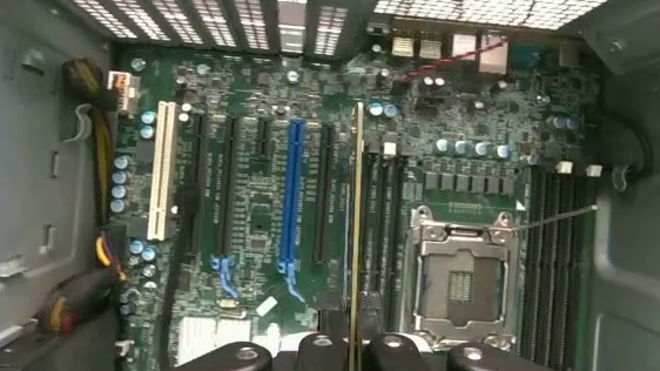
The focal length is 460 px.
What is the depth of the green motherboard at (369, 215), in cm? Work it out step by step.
Actual size ≈ 27.7 cm
Edges: (112, 217), (530, 214)
Apparent size = √((530 − 112)² + (217 − 214)²) = 418 px
Depth = focal length × actual size / apparent size = 460 × 27.7 / 418 = 30.5 cm
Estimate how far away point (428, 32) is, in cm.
28.8
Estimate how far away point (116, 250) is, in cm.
27.9
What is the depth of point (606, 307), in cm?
30.1
